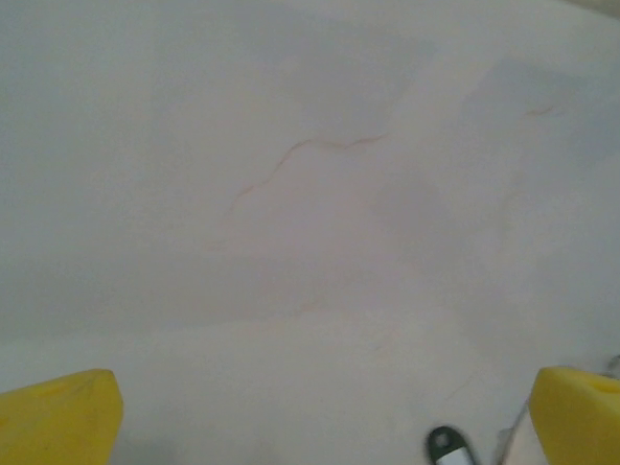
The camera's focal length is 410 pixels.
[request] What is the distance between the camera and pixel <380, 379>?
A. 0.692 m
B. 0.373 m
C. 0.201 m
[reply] C
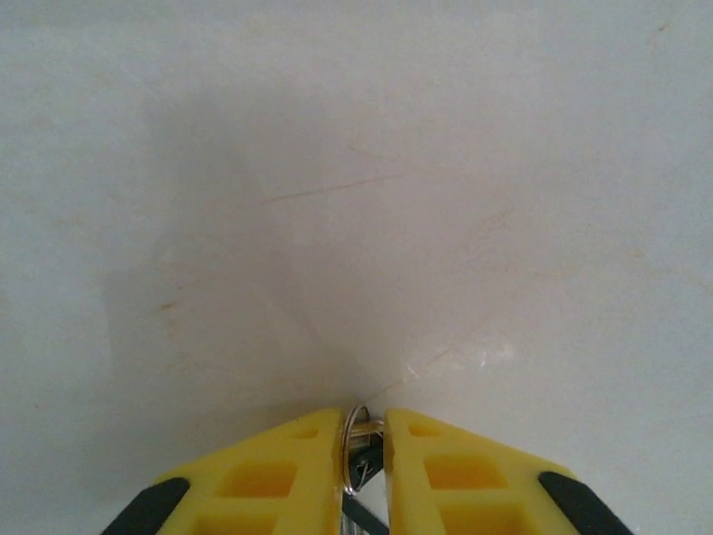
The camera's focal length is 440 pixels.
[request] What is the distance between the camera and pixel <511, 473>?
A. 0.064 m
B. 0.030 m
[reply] A
